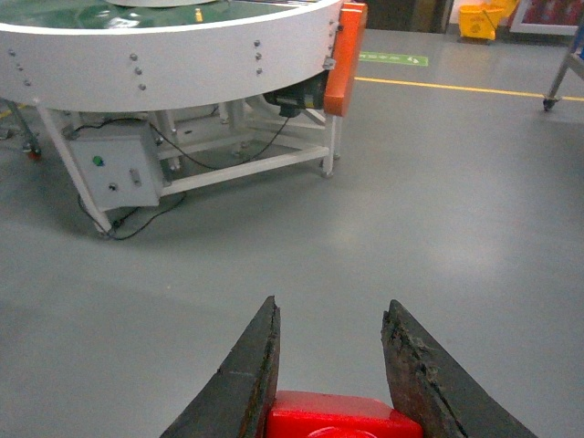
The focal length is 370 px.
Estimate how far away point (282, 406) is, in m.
0.085
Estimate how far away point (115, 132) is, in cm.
132.2
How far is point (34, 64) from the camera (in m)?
1.099
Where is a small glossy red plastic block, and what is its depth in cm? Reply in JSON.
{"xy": [298, 414], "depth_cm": 7.9}
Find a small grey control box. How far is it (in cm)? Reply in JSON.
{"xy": [116, 155], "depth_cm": 134.1}
